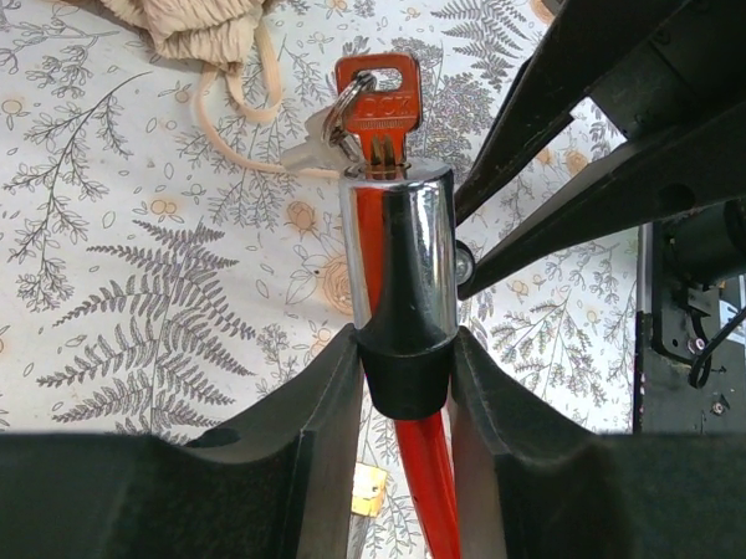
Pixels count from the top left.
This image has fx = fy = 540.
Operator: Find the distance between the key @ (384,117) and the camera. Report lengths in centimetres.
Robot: I'd say 11.1 cm.
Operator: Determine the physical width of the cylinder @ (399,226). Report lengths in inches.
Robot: It's about 0.9 in across.
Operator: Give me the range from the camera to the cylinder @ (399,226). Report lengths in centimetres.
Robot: The camera is 10.9 cm from the cylinder @ (399,226).
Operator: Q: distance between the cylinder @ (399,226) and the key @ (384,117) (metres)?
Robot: I get 0.023 m.
